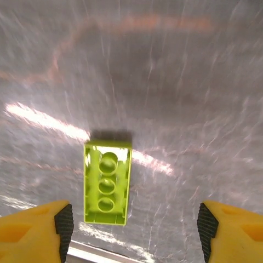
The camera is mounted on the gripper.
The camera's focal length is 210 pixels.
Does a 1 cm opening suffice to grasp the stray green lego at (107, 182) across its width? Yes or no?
no
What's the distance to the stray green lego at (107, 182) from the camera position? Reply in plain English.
The distance from the camera to the stray green lego at (107, 182) comes out to 15.3 cm.
